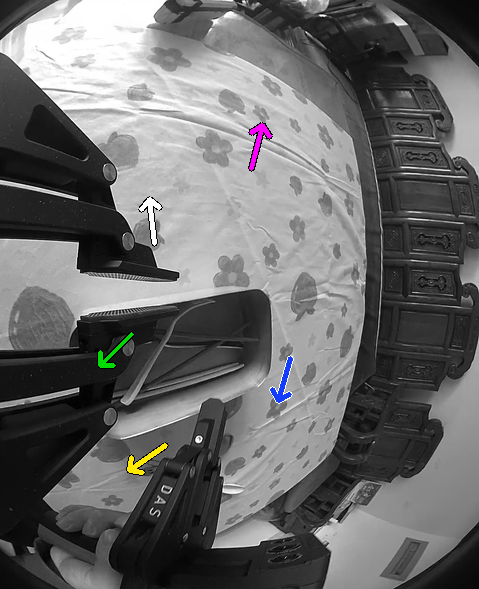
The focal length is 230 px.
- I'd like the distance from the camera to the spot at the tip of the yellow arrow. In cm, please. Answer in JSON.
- {"result_cm": 22.1}
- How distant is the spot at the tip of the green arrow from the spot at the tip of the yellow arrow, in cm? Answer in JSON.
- {"result_cm": 28.7}
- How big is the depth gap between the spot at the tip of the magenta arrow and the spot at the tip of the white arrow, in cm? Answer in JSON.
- {"result_cm": 7.6}
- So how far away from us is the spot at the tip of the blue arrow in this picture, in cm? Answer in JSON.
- {"result_cm": 37.6}
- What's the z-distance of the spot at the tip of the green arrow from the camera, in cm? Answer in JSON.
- {"result_cm": 6.4}
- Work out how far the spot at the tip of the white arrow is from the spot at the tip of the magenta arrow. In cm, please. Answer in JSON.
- {"result_cm": 23.4}
